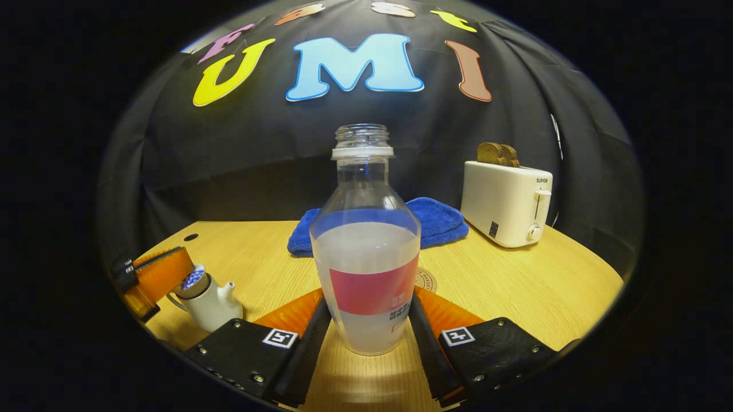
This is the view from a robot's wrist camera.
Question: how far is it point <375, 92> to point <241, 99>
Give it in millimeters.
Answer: 378

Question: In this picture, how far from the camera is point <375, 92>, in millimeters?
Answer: 355

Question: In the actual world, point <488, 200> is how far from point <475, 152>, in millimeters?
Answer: 218

